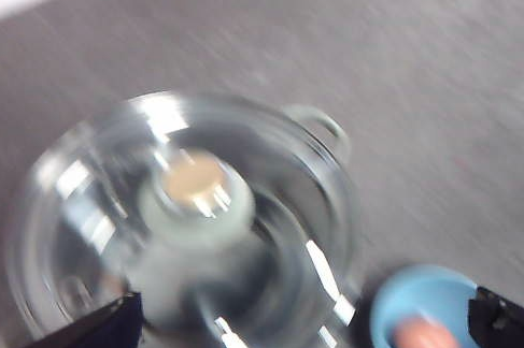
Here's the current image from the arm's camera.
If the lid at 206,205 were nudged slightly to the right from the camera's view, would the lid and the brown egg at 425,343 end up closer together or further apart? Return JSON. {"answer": "closer together"}
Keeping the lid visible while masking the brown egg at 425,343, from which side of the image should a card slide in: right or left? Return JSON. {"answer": "right"}
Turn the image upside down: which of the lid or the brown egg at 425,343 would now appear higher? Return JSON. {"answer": "the brown egg"}
